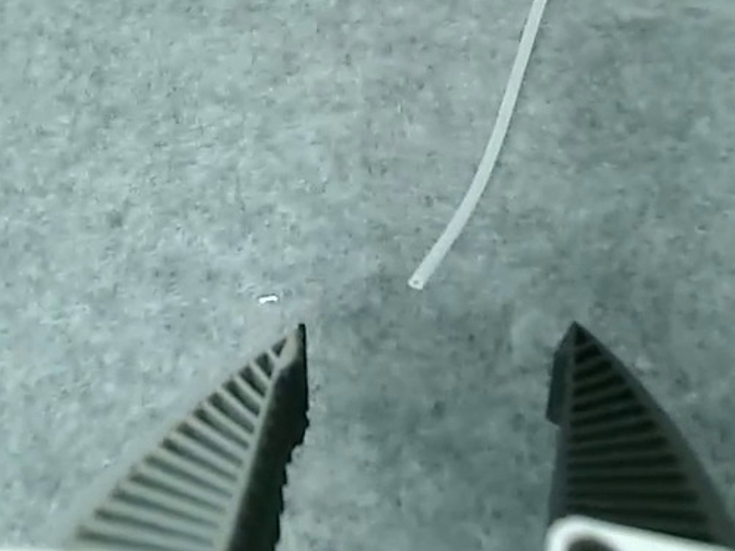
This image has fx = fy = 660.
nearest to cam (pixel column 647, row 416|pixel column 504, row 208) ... pixel column 647, row 416
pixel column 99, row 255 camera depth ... 6.9 in
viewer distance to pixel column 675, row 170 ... 6.4 in
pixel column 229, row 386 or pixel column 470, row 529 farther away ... pixel column 470, row 529
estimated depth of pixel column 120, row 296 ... 6.8 in
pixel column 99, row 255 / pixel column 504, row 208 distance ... 4.1 in
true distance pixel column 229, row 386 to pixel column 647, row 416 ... 2.6 in
